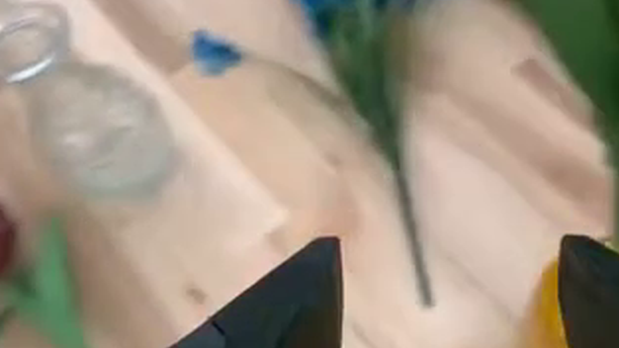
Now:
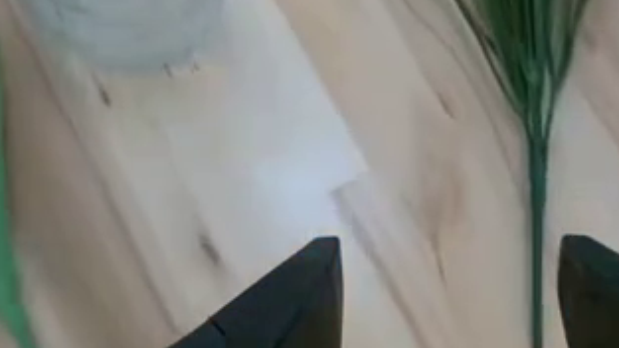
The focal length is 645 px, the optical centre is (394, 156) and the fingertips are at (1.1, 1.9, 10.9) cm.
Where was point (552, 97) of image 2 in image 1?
[398, 133]
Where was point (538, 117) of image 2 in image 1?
[392, 149]
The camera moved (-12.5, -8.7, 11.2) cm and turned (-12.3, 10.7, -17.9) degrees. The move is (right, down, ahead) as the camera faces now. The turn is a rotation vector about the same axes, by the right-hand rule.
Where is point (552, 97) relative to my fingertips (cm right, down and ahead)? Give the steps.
Same point in image 1: (398, 133)
Lens distortion: small
Corrected for the turn = (398, 133) rotated by (12.3, -10.7, 17.9) degrees = (306, -25)
Parallax in x = 306 - 552 = -246 px
Pixels from centre = 306 - 394 = -88 px
Depth = (focal length × move right - pixels from centre × move ahead) / parallax = (645 × (-12.5) - (-88) × 11.2) / (-246) = (-8062.5 - (-985.6)) / (-246) = -7076.9 / (-246) = 28.8 cm
Right of the camera = (x - centre x) × depth / focal length = (552 - 394) × 28.8 / 645 = 7.1 cm
Down from the camera = (y - centre y) × depth / focal length = (97 - 156) × 28.8 / 645 = -2.6 cm
From the fingertips = (right, down, depth) - fingertips = (7.1, -2.6, 28.8) - (1.1, 1.9, 10.9) = (6.0, -4.5, 17.9) cm
Would closing now pinch that exact spot? no
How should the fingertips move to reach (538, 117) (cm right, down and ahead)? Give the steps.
Same point in image 1: (392, 149)
Lens distortion: small
Corrected for the turn = (392, 149) rotated by (12.3, -10.7, 17.9) degrees = (295, -11)
Parallax in x = 295 - 538 = -243 px
Pixels from centre = 295 - 394 = -99 px
Depth = (focal length × move right - pixels from centre × move ahead) / parallax = (645 × (-12.5) - (-99) × 11.2) / (-243) = (-8062.5 - (-1108.8)) / (-243) = -6953.7 / (-243) = 28.6 cm
Right of the camera = (x - centre x) × depth / focal length = (538 - 394) × 28.6 / 645 = 6.4 cm
Down from the camera = (y - centre y) × depth / focal length = (117 - 156) × 28.6 / 645 = -1.7 cm
From the fingertips = (right, down, depth) - fingertips = (6.4, -1.7, 28.6) - (1.1, 1.9, 10.9) = (5.3, -3.6, 17.7) cm
Would closing now pinch that exact spot? no
